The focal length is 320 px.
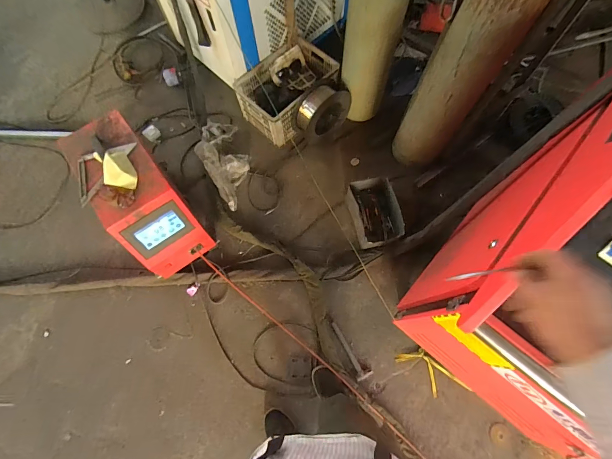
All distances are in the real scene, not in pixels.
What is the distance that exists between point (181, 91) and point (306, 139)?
89.8cm

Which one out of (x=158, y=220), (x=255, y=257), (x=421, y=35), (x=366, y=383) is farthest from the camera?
(x=421, y=35)

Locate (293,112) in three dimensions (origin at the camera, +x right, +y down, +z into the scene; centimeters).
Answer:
(-5.6, -54.3, 148.4)

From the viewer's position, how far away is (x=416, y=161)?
1468mm

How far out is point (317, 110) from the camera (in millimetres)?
1458

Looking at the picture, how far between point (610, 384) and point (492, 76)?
3.649ft

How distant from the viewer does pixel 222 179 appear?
1.490 meters

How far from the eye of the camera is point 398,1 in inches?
43.51

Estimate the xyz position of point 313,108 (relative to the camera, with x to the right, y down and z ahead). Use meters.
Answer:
(0.034, -0.546, 1.447)

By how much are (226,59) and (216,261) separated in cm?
90.7

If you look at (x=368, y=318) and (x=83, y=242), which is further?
(x=83, y=242)

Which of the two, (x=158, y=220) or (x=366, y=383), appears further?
(x=366, y=383)

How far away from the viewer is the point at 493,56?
1041 millimetres

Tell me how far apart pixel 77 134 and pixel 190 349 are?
0.936m

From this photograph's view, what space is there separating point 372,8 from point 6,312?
76.22 inches

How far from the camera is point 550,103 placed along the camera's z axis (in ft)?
4.562

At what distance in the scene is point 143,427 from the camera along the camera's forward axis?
1233 millimetres

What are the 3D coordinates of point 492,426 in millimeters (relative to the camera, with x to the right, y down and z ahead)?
(710, 748, 1216)

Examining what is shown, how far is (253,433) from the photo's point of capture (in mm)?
1225

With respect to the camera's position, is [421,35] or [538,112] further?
[421,35]

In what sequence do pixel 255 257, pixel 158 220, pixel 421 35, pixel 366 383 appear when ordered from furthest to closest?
1. pixel 421 35
2. pixel 255 257
3. pixel 366 383
4. pixel 158 220

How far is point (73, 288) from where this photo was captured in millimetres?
1418

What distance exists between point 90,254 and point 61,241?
15.6 cm
